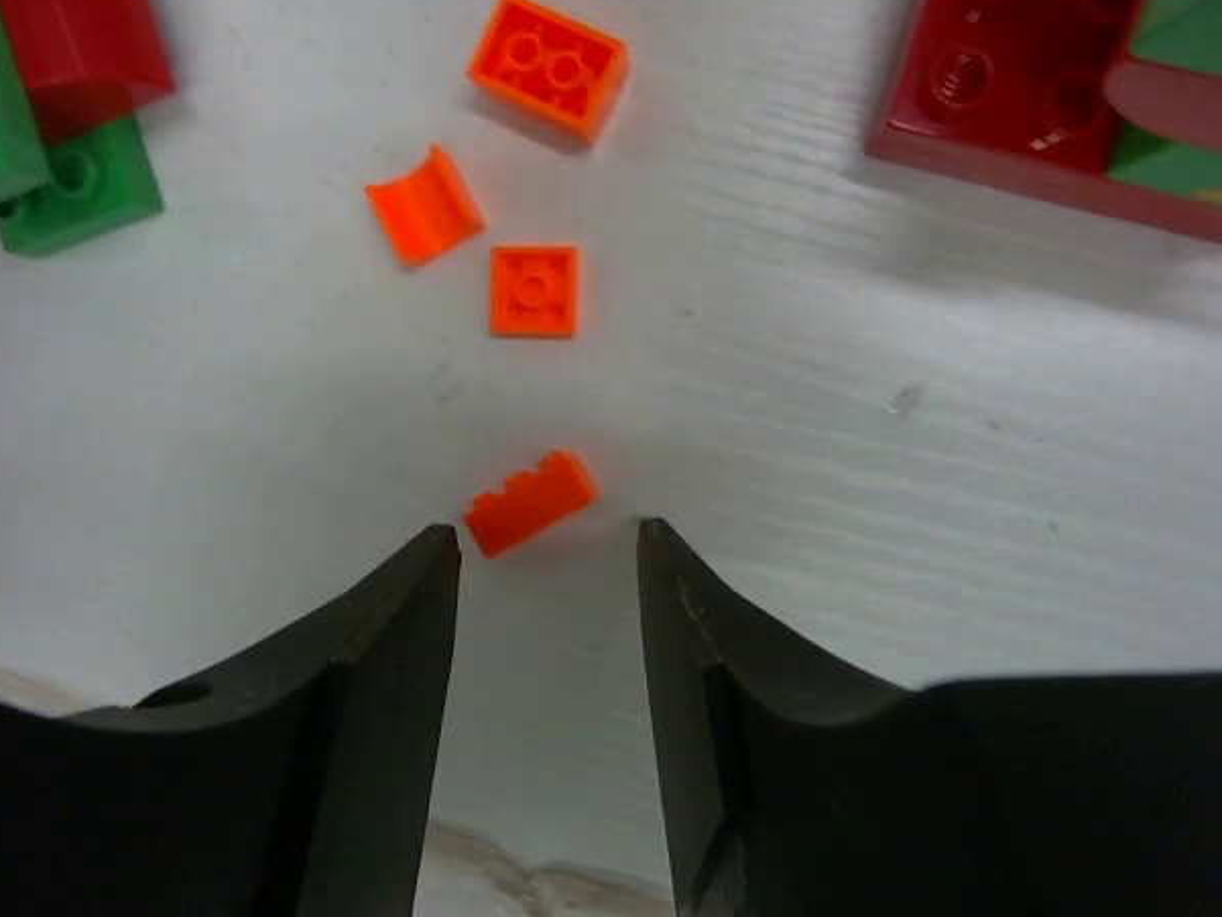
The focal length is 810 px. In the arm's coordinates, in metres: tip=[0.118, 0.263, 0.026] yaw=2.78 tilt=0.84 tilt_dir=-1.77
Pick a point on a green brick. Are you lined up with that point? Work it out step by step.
Green brick: pixel (104, 190)
Spot straight below the gripper: (550, 536)
Gap right in the picture ≈ -0.086 m
Gap up in the picture ≈ 0.068 m
Picture right, in the arm's axes = (cos(yaw), sin(yaw)) = (cos(2.78), sin(2.78)) = (-0.935, 0.354)
Picture up, in the arm's axes = (-sin(yaw), cos(yaw)) = (-0.354, -0.935)
Move = gap right × picture right + gap up × picture up = -0.086 × (-0.935, 0.354) + 0.068 × (-0.354, -0.935) = (0.056, -0.094) m
Goal = tip + move = (0.118, 0.263) + (0.056, -0.094) = (0.174, 0.169) m
Length of the move = √(0.056² + (-0.094)²) = 0.109 m
Lined up (within 0.02 m)? 0.109 ≥ 0.02, so no
